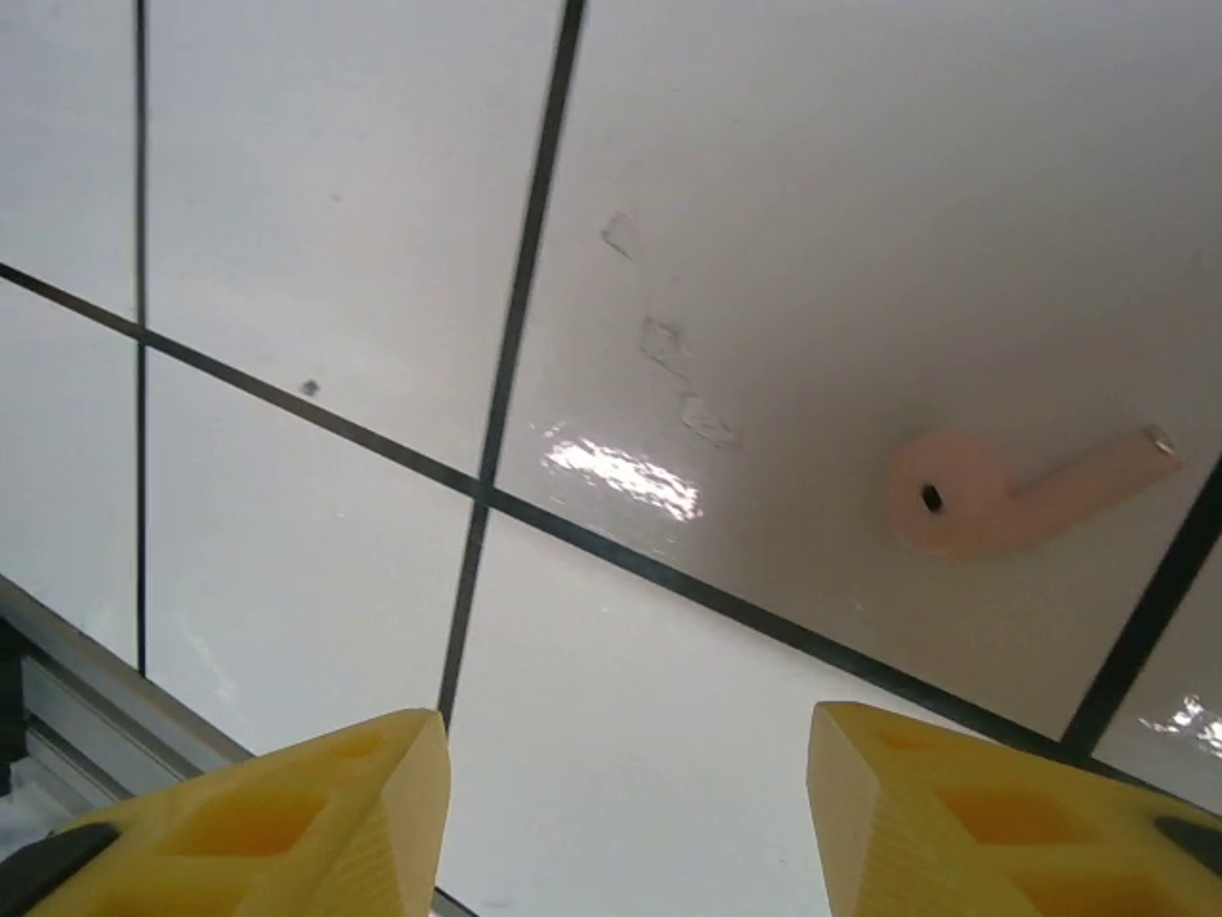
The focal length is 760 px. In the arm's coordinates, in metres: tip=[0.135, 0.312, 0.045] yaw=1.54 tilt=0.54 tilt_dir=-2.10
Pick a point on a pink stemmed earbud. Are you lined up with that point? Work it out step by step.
Pink stemmed earbud: pixel (993, 493)
Spot straight below the gripper: (724, 636)
Gap right in the picture ≈ 0.037 m
Gap up in the picture ≈ 0.028 m
Picture right, in the arm's axes = (cos(yaw), sin(yaw)) = (cos(1.54), sin(1.54)) = (0.031, 1.000)
Picture up, in the arm's axes = (-sin(yaw), cos(yaw)) = (-1.000, 0.031)
Move = gap right × picture right + gap up × picture up = 0.037 × (0.031, 1.000) + 0.028 × (-1.000, 0.031) = (-0.027, 0.038) m
Target = tip + move = (0.135, 0.312) + (-0.027, 0.038) = (0.108, 0.350) m
Distance to move = √((-0.027)² + 0.038²) = 0.047 m
Lined up (within 0.02 m)? 0.047 ≥ 0.02, so no
